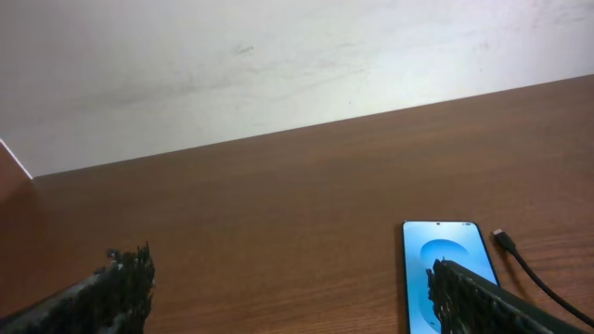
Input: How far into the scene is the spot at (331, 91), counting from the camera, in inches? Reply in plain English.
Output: The spot at (331, 91) has a depth from the camera of 23.6 inches.
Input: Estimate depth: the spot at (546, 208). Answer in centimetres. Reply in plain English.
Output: The estimated depth of the spot at (546, 208) from the camera is 32.6 centimetres.
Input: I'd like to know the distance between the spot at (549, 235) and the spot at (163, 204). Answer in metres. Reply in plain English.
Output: A straight line from the spot at (549, 235) to the spot at (163, 204) would be 0.492 metres long.
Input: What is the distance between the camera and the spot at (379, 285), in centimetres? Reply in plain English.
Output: From where the picture was taken, the spot at (379, 285) is about 28.3 centimetres away.
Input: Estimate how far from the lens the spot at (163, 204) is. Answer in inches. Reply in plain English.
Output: The spot at (163, 204) has a depth from the camera of 18.5 inches.
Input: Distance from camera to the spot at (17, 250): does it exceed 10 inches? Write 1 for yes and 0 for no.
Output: 1
